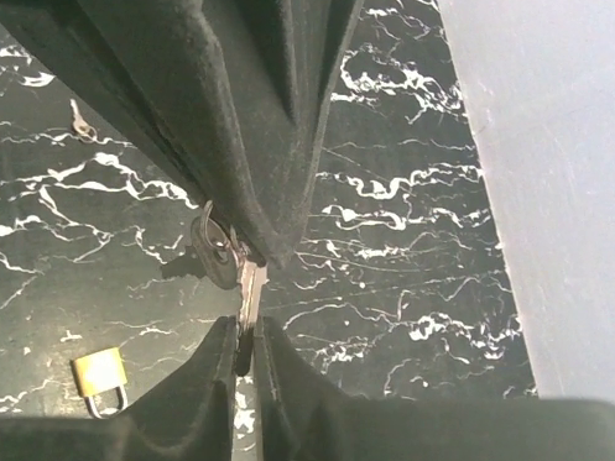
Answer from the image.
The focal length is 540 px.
[request] Is the point at column 573, row 216 less than 1m from the camera?
(A) Yes
(B) No
[reply] (A)
[request] Roughly how far is the point at column 573, row 216 from the point at column 568, row 330 in the actual scene?
(A) 0.269m
(B) 0.509m
(C) 0.966m
(D) 0.142m
[reply] (D)
[request] Determine whether the point at column 557, row 320 or the point at column 228, row 25 is closer to the camera.
(A) the point at column 228, row 25
(B) the point at column 557, row 320
[reply] (A)
[request] The point at column 316, row 94 or the point at column 170, row 221, which one's closer?
(A) the point at column 316, row 94
(B) the point at column 170, row 221
[reply] (A)
[request] How far from the camera would you say the point at column 568, row 330 is?
(A) 0.697m
(B) 0.991m
(C) 2.006m
(D) 1.410m
[reply] (A)
